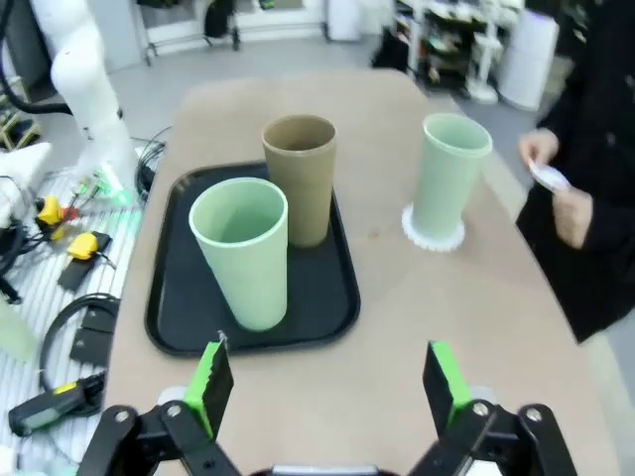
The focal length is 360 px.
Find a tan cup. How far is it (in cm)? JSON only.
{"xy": [310, 178], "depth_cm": 39.2}
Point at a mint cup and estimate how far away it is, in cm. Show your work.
Position in the image: (239, 215)
Edges: (203, 254), (286, 254)
Apparent size = 286 − 203 = 83 px
True size ≈ 7.6 cm
Depth = focal length × true size ÷ apparent size = 360 × 7.6 ÷ 83 = 33.0 cm
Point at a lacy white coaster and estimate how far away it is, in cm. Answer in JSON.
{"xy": [446, 245], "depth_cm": 49.3}
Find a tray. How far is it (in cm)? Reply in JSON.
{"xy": [189, 311], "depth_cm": 42.4}
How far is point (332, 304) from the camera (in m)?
0.43
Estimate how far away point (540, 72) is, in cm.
237.8
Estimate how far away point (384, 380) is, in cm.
37.1
